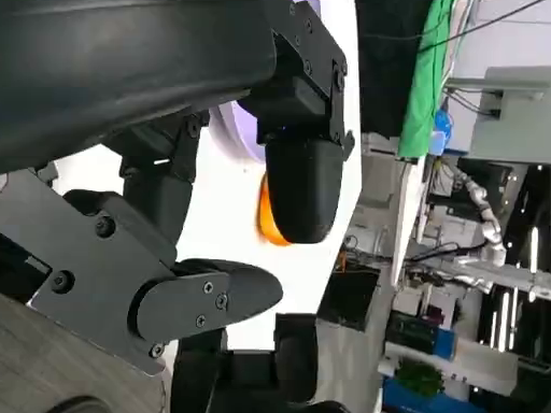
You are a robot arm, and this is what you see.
Comparing pixel (489, 357) with pixel (278, 237), the nearer to the camera is pixel (278, 237).
The distance from the camera to pixel (364, 267) comes out to 8.6 ft.
Pixel (408, 319) appears at a camera distance of 16.0 ft.
In this image, the depth of pixel (399, 154) is roughly 3.5 ft.
Seen from the camera, pixel (98, 155) lies at a depth of 0.8 ft.
